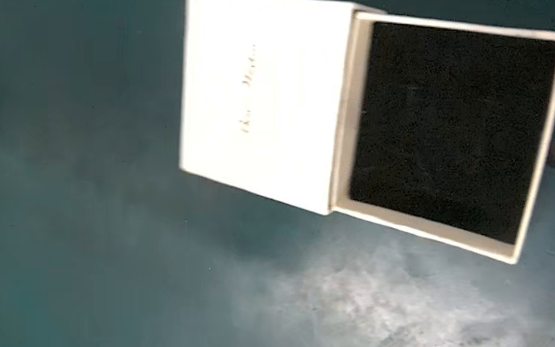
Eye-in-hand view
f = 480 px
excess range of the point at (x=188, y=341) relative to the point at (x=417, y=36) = 4.7 in
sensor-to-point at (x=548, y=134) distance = 6.1 in
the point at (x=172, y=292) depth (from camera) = 11.9 in
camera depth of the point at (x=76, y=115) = 12.8 in
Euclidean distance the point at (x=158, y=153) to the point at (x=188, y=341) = 4.3 in
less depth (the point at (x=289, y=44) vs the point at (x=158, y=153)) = The point at (x=289, y=44)
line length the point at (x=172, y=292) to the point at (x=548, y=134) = 9.0 in
